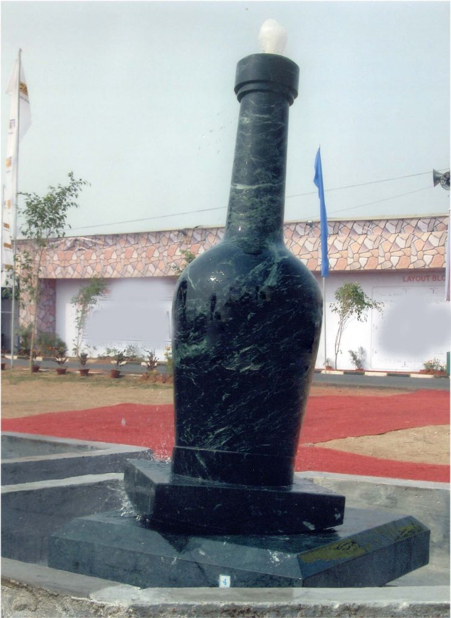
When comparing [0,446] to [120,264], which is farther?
[120,264]

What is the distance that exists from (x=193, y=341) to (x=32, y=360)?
17.3 meters

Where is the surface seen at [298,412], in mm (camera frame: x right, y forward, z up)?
(296, 2715, -418)

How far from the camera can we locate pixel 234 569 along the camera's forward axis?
2.39m

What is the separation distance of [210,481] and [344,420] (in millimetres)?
8210

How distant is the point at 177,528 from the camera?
2615 mm

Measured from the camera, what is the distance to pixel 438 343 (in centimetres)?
1761

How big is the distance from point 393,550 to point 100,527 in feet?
3.95

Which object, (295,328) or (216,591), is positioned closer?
(216,591)

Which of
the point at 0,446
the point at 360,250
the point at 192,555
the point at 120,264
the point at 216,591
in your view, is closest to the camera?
the point at 216,591

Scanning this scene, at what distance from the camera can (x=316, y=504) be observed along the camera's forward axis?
2.64 metres

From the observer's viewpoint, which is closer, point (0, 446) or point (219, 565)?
point (219, 565)

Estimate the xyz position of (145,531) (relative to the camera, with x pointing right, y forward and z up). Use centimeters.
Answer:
(-31, 262, -87)

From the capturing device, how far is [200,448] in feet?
8.83

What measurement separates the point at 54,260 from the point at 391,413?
1268 centimetres

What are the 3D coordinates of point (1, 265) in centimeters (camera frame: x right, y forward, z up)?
(-416, 1248, 81)

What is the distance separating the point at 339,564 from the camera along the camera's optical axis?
248 centimetres

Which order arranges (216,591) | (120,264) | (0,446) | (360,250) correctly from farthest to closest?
(360,250) > (120,264) > (0,446) > (216,591)

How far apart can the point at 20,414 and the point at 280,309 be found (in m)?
9.05

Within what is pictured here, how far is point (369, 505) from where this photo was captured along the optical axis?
3.68m

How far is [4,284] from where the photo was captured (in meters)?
18.3

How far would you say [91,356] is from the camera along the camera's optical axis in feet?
71.3

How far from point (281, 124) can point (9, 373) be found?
17.3 metres
